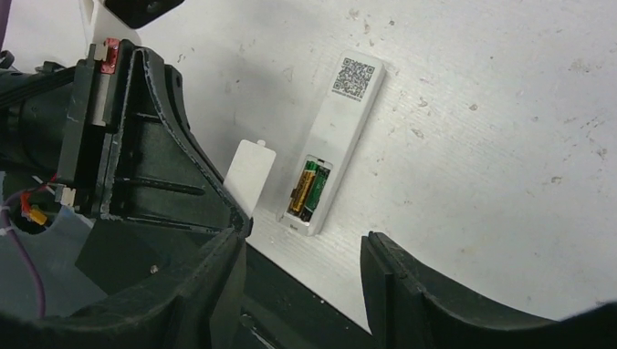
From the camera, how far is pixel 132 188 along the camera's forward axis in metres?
0.23

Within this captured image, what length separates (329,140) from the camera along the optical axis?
0.31m

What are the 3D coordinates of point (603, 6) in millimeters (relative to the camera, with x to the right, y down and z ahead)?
(206, -117, 276)

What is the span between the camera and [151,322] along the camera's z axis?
65mm

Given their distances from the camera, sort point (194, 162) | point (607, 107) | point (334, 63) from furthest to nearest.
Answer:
1. point (334, 63)
2. point (607, 107)
3. point (194, 162)

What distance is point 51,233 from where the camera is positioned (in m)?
0.43

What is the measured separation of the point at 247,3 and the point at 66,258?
12.78 inches

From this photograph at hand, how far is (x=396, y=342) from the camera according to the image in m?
0.10

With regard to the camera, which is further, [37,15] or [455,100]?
[37,15]

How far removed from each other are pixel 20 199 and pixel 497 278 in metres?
0.49

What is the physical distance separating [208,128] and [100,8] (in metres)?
0.16

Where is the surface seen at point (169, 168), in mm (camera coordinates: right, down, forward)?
(-81, -4, 232)

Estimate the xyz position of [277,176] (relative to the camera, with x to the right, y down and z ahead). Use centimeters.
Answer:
(-2.7, 0.2, 34.8)

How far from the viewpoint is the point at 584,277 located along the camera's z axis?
0.893ft

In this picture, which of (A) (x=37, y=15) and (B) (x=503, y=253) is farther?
(A) (x=37, y=15)

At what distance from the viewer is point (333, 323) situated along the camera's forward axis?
1.073 ft

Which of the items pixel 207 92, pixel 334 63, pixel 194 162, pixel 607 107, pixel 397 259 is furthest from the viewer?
pixel 207 92

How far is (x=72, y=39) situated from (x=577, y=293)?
0.52 meters

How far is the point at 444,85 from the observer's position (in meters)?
0.31

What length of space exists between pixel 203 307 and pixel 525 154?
270mm

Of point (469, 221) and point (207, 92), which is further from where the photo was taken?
point (207, 92)

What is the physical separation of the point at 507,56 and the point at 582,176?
10.2 cm

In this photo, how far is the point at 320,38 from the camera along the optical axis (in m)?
0.34
